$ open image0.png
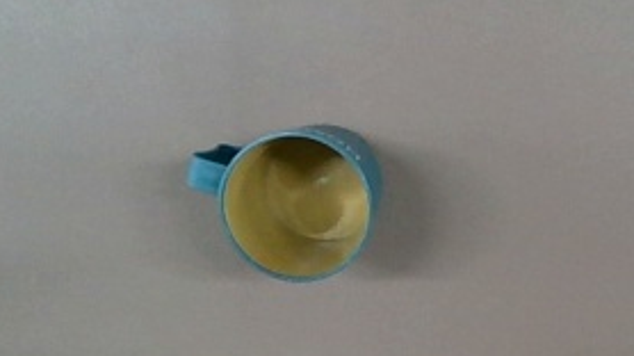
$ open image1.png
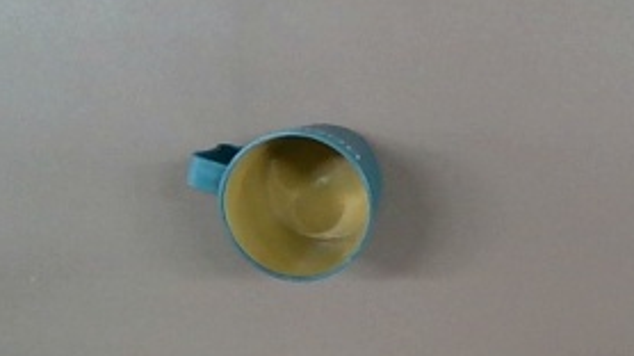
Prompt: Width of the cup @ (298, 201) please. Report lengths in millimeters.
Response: It measures about 88 mm.

